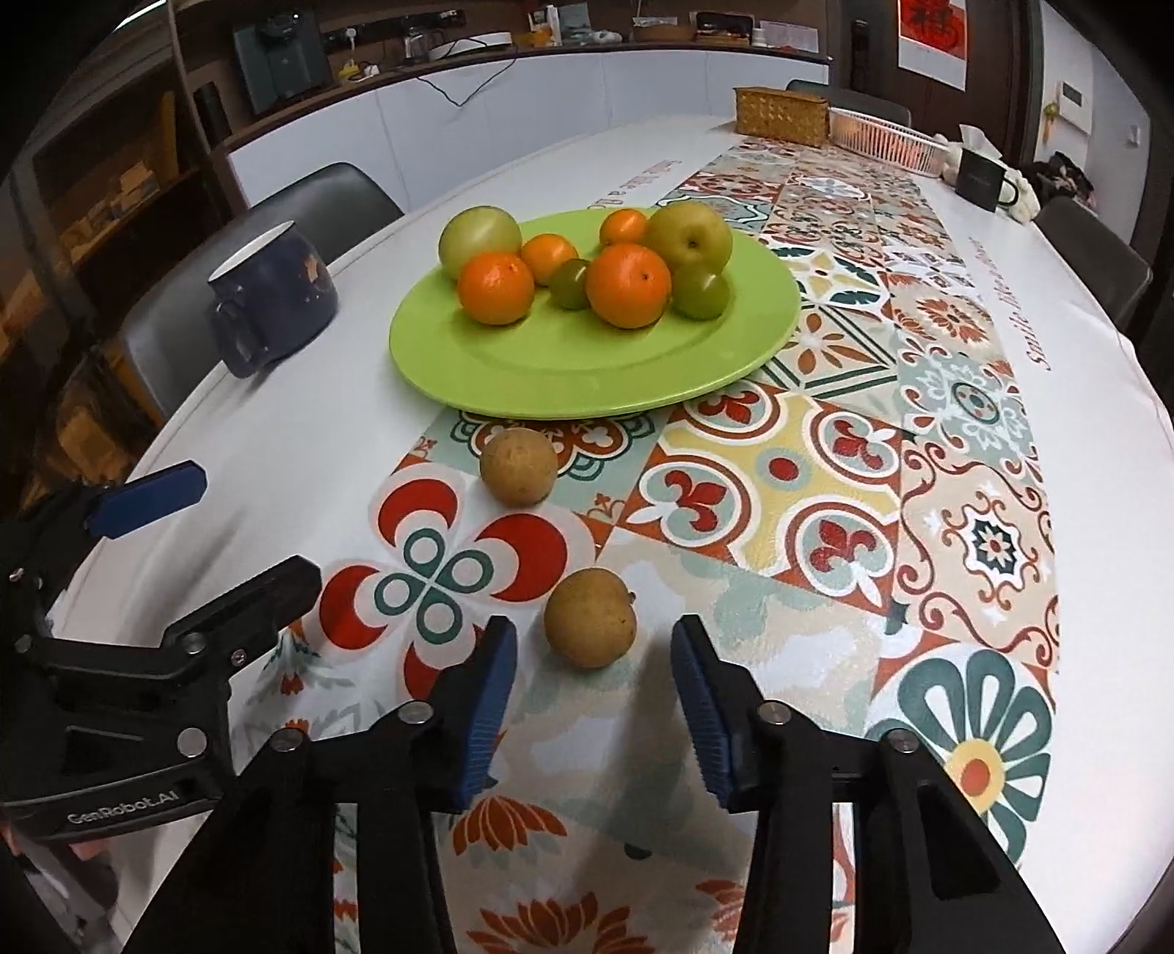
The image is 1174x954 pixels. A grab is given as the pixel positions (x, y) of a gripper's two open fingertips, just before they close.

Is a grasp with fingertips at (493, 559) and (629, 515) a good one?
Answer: No

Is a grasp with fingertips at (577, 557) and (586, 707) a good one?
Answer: Yes

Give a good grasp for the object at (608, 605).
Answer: [[517, 652], [667, 601]]

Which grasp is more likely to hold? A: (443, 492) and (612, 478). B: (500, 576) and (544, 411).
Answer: A

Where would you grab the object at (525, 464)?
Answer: [[452, 462], [606, 505]]

